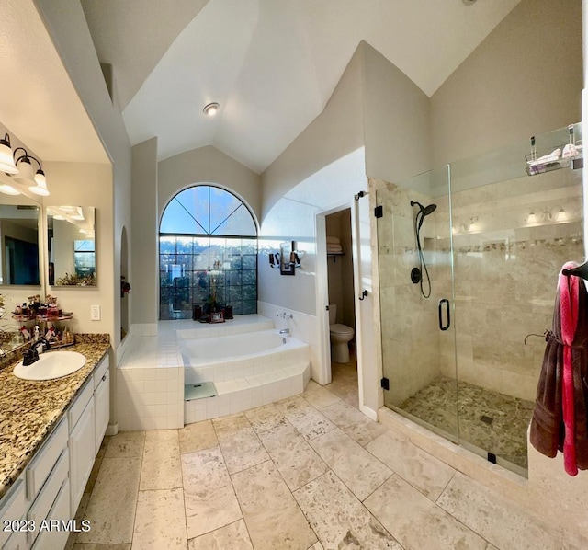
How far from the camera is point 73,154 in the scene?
1.85 m

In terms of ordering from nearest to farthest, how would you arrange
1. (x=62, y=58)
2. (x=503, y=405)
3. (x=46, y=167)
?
1. (x=62, y=58)
2. (x=46, y=167)
3. (x=503, y=405)

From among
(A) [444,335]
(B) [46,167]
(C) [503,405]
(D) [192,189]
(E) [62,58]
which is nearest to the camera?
(E) [62,58]

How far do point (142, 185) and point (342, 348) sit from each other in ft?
11.4

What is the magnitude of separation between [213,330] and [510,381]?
11.6ft

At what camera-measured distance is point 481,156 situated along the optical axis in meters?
2.39

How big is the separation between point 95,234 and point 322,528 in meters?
2.56

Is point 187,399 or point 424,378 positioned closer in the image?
point 187,399

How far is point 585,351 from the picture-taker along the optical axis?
1000 millimetres

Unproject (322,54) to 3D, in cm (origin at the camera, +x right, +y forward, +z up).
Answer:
(27, 230, 209)

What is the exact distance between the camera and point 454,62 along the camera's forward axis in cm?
259

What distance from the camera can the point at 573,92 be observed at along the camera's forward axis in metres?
1.99

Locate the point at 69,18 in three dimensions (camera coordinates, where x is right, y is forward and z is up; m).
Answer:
(-1.07, 1.16, 1.22)

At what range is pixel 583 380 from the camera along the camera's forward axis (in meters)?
0.99

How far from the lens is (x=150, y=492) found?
1510mm

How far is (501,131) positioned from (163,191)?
4404mm

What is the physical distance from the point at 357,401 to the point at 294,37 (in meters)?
3.53

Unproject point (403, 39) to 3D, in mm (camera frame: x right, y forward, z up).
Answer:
(1019, 2250, 2188)

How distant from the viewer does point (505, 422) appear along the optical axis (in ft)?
6.64

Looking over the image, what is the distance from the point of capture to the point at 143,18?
1.73m

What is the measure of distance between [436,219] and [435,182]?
0.40 m

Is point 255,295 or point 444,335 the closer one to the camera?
point 444,335

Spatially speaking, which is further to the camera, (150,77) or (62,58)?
(150,77)
